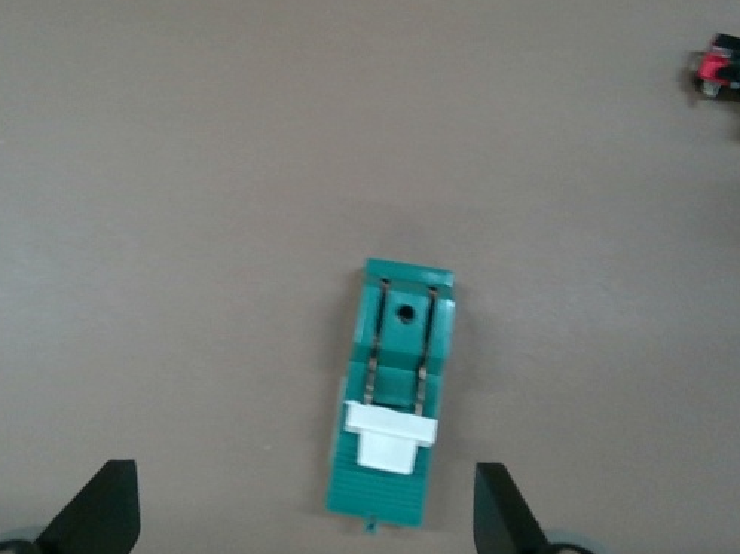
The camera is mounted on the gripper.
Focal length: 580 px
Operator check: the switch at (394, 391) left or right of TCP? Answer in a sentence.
The switch at (394, 391) lies to the gripper's right.
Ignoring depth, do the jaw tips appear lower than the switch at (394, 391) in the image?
Yes.
